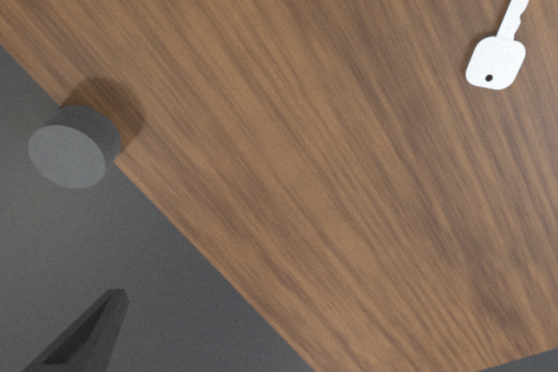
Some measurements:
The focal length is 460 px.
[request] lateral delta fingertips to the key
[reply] In the left-right direction, the key is displaced from the claw by 77mm right.
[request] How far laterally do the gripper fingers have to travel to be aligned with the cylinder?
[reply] Relative to the jaws, the side-to-side position of the cylinder is 123mm left.
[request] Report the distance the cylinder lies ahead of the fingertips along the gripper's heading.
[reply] The cylinder lies ahead of the gripper tips, along the gripper axis, by 121mm.
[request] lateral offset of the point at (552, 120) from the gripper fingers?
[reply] The horizontal offset in the image from the tool tip to the point at (552, 120) is 113mm right.
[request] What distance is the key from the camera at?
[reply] Along the camera's viewing axis, the key is 209mm out.
